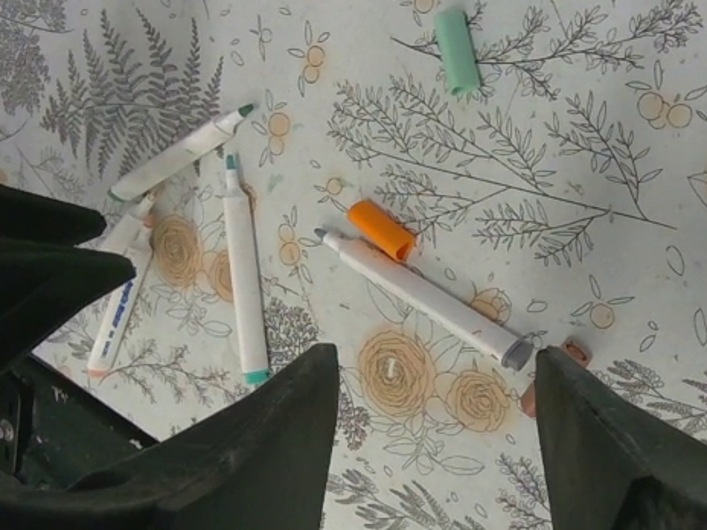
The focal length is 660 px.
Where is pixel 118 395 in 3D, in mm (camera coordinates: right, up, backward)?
(-139, -79, -415)

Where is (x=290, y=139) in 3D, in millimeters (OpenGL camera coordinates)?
(-28, 58, -316)

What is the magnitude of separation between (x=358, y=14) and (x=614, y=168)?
0.427 ft

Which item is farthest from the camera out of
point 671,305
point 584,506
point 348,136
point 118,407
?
point 118,407

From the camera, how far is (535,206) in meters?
0.247

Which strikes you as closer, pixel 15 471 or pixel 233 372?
pixel 233 372

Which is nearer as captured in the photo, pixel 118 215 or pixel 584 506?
pixel 584 506

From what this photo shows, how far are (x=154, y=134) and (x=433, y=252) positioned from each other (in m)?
0.180

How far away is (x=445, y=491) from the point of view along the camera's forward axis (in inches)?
11.17

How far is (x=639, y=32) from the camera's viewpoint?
21.9 cm

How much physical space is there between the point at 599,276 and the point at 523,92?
0.247 feet

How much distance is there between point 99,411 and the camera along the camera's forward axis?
431 millimetres

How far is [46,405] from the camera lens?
46.1cm

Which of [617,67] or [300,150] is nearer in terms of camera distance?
[617,67]

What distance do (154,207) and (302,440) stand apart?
0.958 ft

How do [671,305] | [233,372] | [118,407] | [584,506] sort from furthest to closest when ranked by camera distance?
[118,407] > [233,372] > [671,305] > [584,506]

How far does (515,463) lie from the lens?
263mm

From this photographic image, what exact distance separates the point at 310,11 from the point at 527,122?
0.385 feet

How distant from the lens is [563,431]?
10.6 centimetres

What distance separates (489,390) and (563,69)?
0.424ft

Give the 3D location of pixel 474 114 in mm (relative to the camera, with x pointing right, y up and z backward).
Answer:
(48, 59, -259)

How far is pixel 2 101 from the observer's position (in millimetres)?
453

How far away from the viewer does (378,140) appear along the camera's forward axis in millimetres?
287
